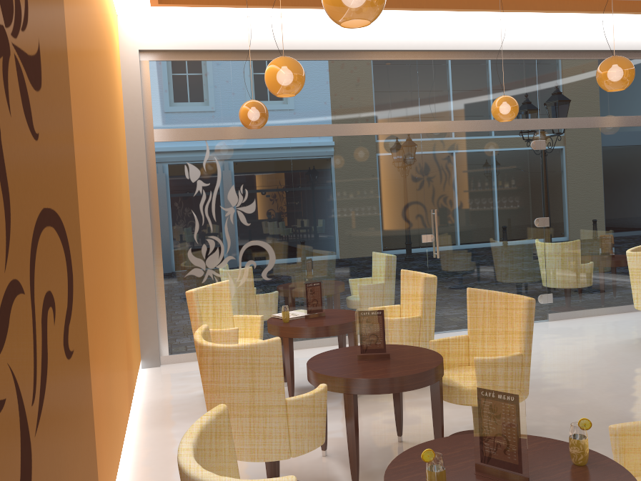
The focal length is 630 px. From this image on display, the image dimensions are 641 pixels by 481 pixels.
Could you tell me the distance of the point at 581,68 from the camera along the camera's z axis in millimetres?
8249

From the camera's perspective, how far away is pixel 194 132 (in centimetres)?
714

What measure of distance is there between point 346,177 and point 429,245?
1.35 meters

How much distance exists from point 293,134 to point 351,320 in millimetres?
2787

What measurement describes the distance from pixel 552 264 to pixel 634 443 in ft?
19.1

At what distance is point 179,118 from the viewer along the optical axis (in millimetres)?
7107

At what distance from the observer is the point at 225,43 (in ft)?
23.3

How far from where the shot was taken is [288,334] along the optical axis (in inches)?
212

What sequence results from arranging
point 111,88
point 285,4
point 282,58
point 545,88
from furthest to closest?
1. point 545,88
2. point 285,4
3. point 111,88
4. point 282,58

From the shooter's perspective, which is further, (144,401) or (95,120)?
(144,401)

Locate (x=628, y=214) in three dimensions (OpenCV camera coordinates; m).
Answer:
(4.15, -0.35, 8.50)

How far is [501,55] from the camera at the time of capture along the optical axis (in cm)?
797

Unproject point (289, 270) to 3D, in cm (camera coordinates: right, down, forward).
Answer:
(-36, 35, 747)

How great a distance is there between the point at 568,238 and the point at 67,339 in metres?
7.20

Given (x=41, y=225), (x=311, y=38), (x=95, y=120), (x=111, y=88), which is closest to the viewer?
(x=41, y=225)

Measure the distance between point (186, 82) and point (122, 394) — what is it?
3809 mm

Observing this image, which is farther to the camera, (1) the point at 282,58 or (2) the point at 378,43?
(2) the point at 378,43

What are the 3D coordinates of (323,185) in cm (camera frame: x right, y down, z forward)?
(3, -65, 752)

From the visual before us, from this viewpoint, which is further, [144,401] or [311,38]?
[311,38]

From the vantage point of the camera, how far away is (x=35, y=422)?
6.18ft

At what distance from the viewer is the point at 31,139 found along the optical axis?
207cm

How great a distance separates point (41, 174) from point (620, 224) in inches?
316

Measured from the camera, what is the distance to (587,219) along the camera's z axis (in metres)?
8.36
